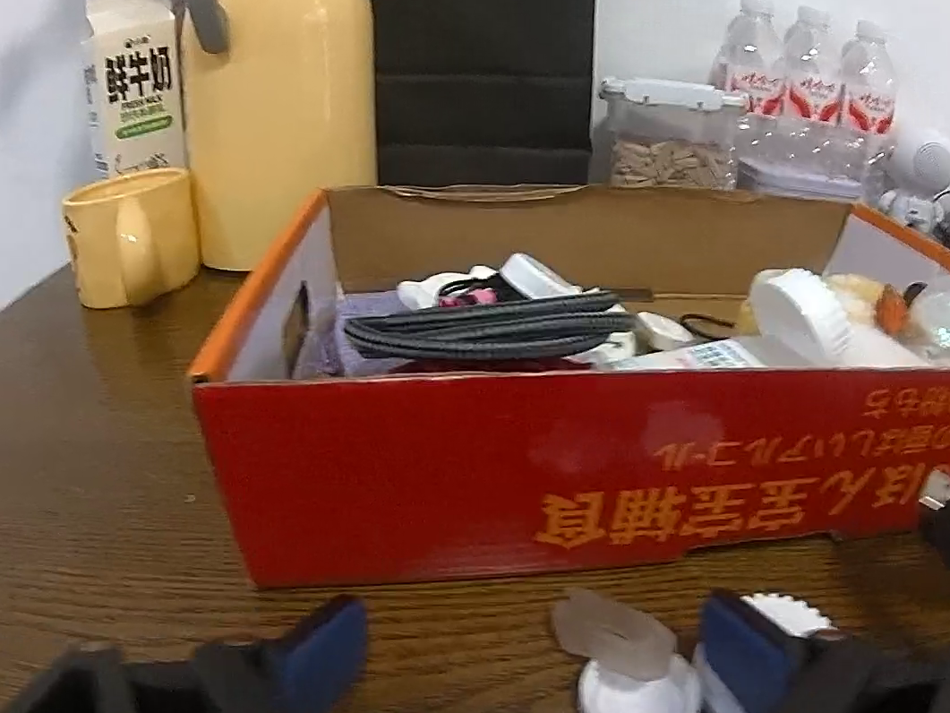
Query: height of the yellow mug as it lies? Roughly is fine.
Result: Its top is 8cm up.
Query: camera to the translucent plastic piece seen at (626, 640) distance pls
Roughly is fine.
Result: That's 16cm.
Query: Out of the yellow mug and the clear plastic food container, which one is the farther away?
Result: It's the clear plastic food container.
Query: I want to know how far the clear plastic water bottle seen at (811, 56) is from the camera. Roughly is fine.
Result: 55cm, roughly.
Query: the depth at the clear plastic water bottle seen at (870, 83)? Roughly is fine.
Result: Roughly 55cm.
